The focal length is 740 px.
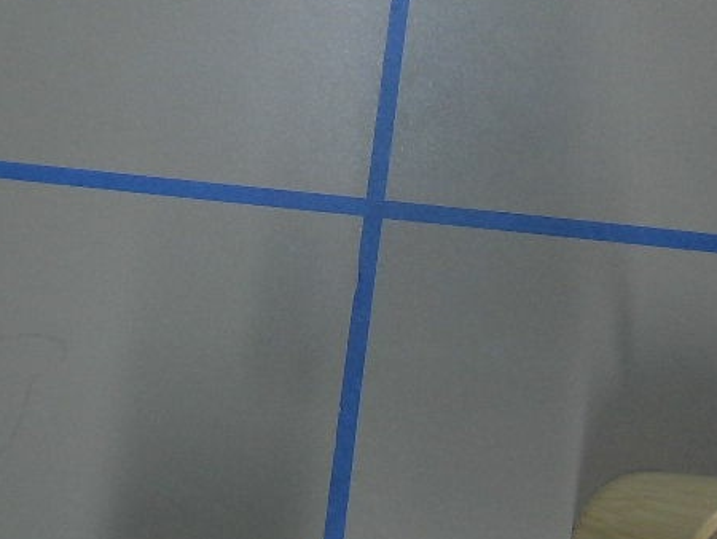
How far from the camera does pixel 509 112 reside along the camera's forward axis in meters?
0.411

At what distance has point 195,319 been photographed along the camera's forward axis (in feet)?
1.267

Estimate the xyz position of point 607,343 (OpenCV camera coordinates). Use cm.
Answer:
(12.7, 3.8, 38.1)

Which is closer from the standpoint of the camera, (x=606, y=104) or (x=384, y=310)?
(x=384, y=310)

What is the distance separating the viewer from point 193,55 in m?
0.421

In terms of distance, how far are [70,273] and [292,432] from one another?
0.148m

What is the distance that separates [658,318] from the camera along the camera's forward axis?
38.4 centimetres

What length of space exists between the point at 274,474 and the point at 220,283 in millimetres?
104

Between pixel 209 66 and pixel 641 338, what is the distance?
10.88 inches

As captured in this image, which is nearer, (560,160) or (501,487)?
(501,487)

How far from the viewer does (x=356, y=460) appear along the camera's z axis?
0.369 metres

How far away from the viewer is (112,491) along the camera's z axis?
14.41 inches

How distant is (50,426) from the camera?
0.374 metres

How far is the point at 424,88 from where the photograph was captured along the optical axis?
41.5 cm

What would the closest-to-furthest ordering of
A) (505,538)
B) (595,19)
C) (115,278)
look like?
(505,538) < (115,278) < (595,19)

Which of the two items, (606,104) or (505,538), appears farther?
(606,104)

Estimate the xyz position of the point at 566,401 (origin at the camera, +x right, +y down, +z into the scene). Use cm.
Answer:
(10.5, 6.7, 37.4)

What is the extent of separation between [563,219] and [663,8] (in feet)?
0.446

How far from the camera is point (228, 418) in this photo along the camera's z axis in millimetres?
374

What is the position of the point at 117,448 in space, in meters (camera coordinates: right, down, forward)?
(-0.124, 0.092, 0.371)

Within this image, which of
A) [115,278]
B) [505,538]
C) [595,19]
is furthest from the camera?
[595,19]

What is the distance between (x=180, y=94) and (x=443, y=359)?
20.7 cm
